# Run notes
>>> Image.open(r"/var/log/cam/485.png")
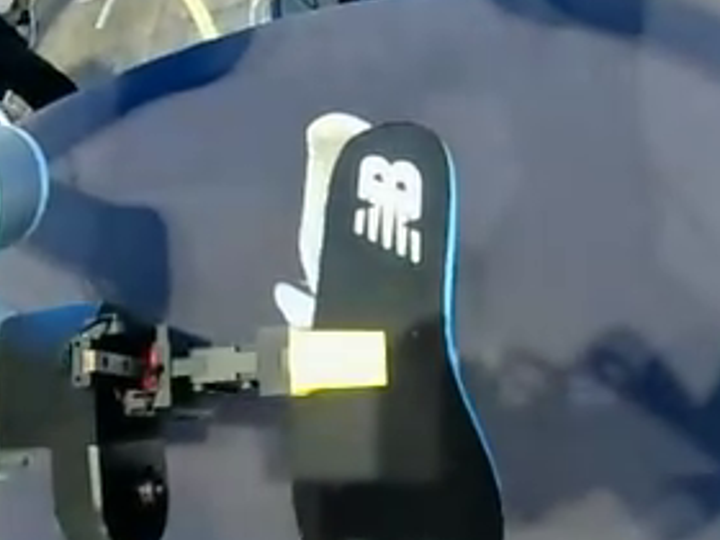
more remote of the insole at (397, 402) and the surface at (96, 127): The surface at (96, 127).
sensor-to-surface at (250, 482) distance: 46 centimetres.
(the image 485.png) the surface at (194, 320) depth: 52 centimetres.
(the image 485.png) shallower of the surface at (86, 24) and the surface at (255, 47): The surface at (255, 47).
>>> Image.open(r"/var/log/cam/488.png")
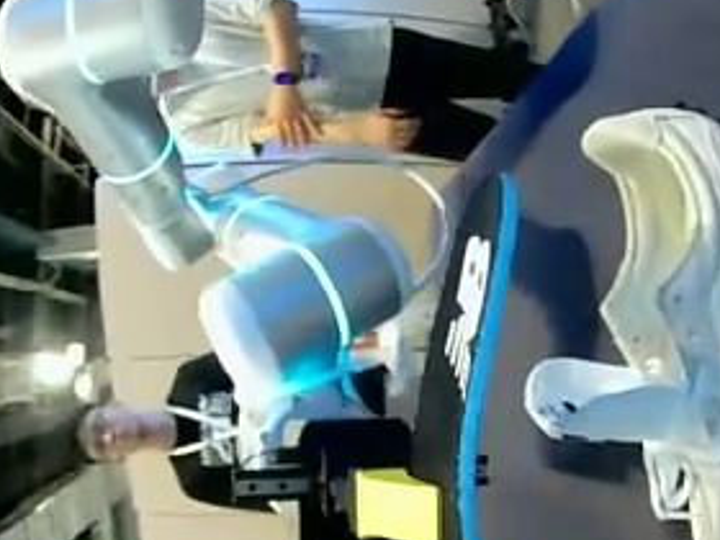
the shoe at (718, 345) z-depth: 22 centimetres.
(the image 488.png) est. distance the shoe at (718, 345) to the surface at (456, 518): 16 centimetres.
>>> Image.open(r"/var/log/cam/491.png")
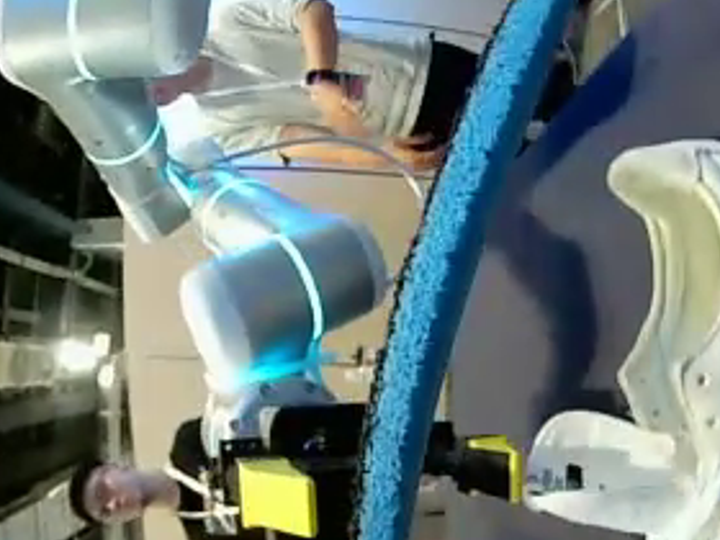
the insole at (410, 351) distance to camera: 7 centimetres.
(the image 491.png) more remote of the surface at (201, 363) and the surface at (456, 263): The surface at (201, 363).
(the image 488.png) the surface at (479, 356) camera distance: 16 centimetres.
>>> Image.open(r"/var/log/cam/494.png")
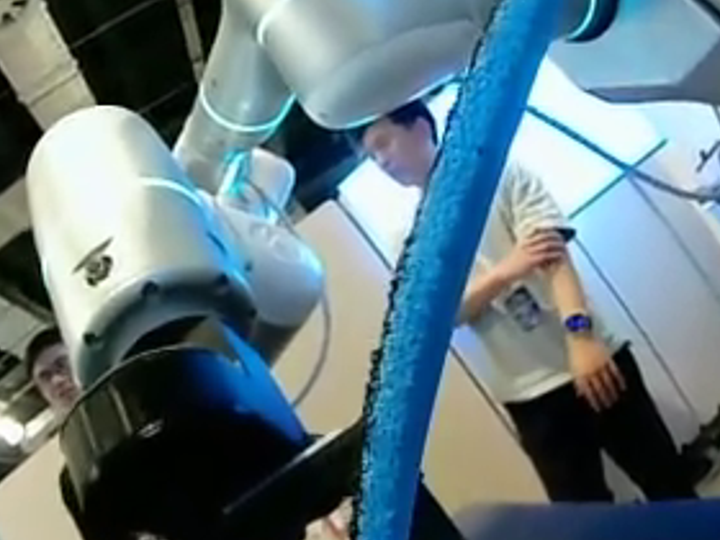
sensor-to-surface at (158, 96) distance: 541 centimetres.
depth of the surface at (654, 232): 233 centimetres.
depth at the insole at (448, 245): 6 centimetres.
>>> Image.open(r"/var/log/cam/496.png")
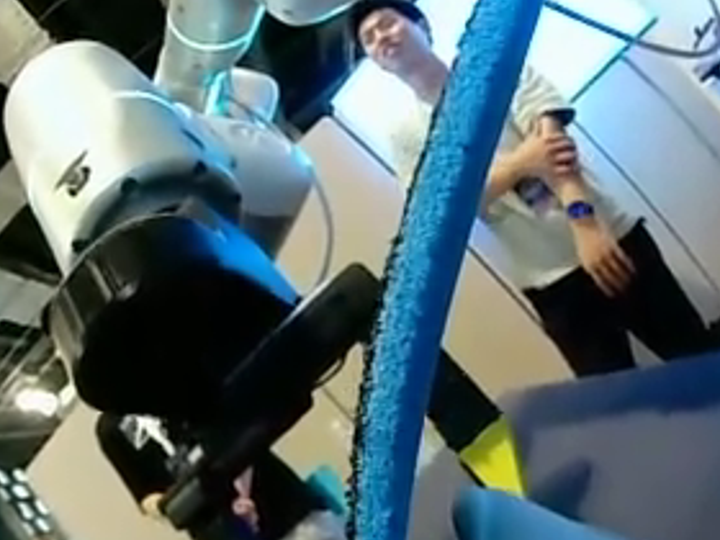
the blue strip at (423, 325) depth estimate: 6 centimetres.
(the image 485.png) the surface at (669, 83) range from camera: 44 centimetres.
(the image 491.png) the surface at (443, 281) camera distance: 7 centimetres.
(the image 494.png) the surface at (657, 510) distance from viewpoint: 37 centimetres.
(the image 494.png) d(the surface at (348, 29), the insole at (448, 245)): 33 centimetres.
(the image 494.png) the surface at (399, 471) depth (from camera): 6 centimetres.
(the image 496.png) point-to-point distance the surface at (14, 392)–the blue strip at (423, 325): 781 centimetres.
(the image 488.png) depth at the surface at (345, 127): 141 centimetres.
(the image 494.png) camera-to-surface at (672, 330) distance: 221 centimetres.
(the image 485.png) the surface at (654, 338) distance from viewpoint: 40 centimetres.
